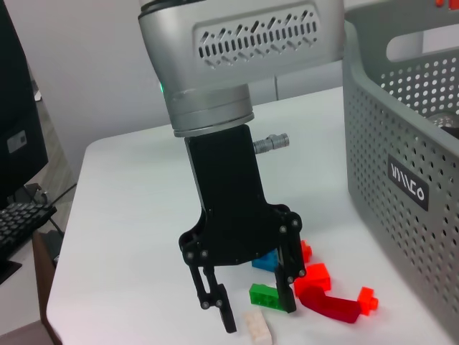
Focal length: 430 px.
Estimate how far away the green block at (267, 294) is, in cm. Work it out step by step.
Real size ≈ 1.7 cm
Opposite edges: (265, 306), (269, 287)
Apparent size = √((269 − 265)² + (306 − 287)²) = 19 px
Depth = focal length × real size ÷ apparent size = 430 × 1.7 ÷ 19 = 38.5 cm
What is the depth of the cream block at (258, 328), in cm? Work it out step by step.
Real size ≈ 1.6 cm
Opposite edges: (249, 332), (267, 325)
Apparent size = √((267 − 249)² + (332 − 325)²) = 19 px
Depth = focal length × real size ÷ apparent size = 430 × 1.6 ÷ 19 = 36.2 cm
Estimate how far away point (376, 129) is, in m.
0.354
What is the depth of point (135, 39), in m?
0.707
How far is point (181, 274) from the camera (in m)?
0.425
